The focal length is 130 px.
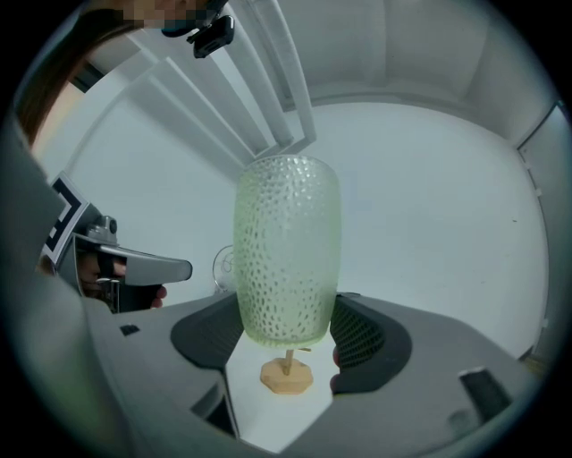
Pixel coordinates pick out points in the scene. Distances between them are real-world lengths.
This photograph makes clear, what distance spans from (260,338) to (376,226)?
0.76 metres

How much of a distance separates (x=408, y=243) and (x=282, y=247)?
819 millimetres

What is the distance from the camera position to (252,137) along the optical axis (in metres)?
0.97

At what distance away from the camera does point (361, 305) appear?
0.228 ft

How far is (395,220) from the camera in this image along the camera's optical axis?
616mm

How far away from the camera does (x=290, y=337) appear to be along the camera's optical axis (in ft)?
0.23

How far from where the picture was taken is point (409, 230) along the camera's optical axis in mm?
576

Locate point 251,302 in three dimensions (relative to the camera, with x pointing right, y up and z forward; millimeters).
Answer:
(-22, -50, 78)

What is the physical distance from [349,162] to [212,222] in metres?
0.93

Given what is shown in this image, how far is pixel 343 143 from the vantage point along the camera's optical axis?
842 mm

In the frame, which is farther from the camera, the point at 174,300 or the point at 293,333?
the point at 174,300

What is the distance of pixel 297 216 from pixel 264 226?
2.0 centimetres

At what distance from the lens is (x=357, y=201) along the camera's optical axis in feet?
2.34

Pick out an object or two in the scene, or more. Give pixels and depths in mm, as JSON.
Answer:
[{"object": "green dimpled cup", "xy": [287, 251], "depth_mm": 74}]

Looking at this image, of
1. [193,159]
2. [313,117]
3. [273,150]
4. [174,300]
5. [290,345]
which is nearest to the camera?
[290,345]

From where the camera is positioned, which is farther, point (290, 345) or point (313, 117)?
point (313, 117)

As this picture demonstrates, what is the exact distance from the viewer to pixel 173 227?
1.656ft

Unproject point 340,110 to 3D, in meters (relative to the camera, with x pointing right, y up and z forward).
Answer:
(0.489, 1.019, 0.938)
